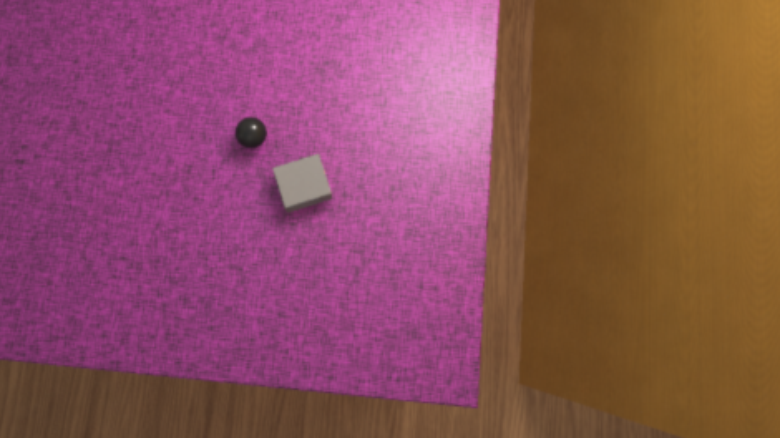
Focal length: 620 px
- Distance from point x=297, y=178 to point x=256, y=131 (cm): 8
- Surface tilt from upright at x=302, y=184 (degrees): 90
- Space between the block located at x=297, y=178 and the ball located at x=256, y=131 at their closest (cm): 4
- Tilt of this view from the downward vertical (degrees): 11
